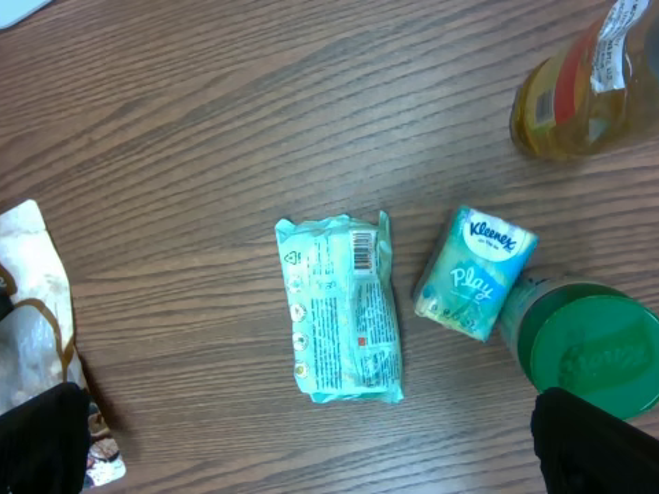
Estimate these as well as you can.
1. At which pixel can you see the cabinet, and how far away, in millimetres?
This image doesn't seem to have a cabinet in it.
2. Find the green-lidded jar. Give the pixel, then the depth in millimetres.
(593, 349), 216 millimeters
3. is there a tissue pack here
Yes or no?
yes
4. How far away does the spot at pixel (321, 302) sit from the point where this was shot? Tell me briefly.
It's about 295 millimeters away.
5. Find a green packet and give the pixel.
(339, 309)
